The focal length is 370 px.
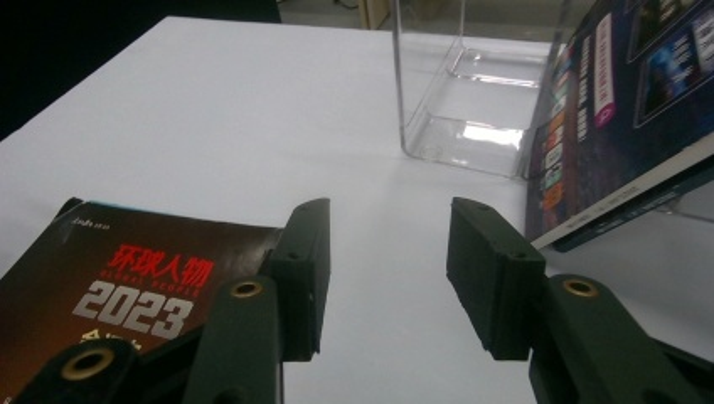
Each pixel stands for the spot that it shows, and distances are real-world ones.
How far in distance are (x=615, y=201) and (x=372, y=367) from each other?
134 millimetres

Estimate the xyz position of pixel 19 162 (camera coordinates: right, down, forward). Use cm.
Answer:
(-31.7, -3.8, 34.1)

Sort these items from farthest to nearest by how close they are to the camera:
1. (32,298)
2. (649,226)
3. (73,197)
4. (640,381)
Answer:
(73,197) > (32,298) > (649,226) > (640,381)

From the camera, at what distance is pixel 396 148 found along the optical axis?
0.278m

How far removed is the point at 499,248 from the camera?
74mm

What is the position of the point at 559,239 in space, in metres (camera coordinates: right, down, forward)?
(0.109, 0.020, 0.195)

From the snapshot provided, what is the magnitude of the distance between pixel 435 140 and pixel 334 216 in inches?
3.77

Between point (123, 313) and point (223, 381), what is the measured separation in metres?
0.214

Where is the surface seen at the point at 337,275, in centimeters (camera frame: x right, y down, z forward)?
(-1.2, 4.4, 22.0)

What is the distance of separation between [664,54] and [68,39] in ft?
4.637

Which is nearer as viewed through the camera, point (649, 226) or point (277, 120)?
point (649, 226)

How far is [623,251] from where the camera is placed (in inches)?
7.92

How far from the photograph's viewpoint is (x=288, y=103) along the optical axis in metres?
0.334

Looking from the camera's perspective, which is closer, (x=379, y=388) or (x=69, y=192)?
(x=379, y=388)

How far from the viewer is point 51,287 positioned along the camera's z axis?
24.1 cm

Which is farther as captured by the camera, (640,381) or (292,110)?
(292,110)

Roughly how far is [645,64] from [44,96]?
1395 mm

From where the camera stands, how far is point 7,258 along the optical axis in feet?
0.890

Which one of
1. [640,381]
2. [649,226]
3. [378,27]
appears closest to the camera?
[640,381]

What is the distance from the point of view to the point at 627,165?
0.148 m

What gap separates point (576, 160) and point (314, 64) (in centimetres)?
26.5

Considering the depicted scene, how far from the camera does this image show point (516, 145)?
257 millimetres

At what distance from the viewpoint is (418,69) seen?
23.7cm
